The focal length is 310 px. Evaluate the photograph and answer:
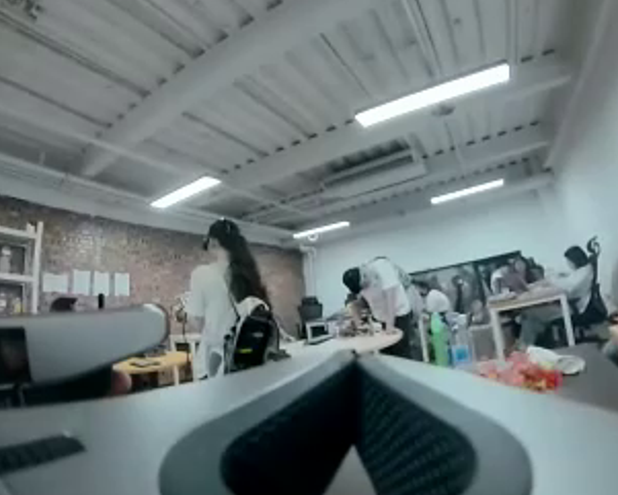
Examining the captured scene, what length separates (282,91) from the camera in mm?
2775

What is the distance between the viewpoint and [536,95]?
291.8 cm

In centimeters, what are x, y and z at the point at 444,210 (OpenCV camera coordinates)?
(239.0, -61.4, 512.0)

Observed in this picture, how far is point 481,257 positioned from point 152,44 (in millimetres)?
5316

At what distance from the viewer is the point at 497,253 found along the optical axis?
4668mm

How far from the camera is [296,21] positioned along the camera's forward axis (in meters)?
1.67

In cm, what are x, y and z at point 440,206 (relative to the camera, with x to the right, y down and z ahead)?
(233.5, -69.4, 516.6)

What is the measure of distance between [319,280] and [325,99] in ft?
12.84

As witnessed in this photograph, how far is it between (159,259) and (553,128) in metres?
6.21

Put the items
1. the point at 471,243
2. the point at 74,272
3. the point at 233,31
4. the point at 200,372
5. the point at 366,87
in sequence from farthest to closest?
the point at 471,243 > the point at 74,272 > the point at 366,87 > the point at 233,31 > the point at 200,372

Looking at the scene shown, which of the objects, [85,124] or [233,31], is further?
[85,124]

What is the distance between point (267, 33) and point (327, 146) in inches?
73.49

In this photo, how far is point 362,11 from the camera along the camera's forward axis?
1556 mm

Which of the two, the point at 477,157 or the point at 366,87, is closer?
the point at 366,87

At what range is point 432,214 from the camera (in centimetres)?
523.2

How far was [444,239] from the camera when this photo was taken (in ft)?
16.78

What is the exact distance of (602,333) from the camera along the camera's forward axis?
258.8cm

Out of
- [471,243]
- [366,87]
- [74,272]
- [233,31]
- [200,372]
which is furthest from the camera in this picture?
[471,243]

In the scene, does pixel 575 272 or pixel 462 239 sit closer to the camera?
pixel 575 272

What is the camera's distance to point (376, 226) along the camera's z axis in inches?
226.08

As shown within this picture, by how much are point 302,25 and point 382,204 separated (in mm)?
4049

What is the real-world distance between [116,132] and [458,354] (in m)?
3.53

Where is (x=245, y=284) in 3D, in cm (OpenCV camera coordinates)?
(-33.0, 19.4, 163.7)
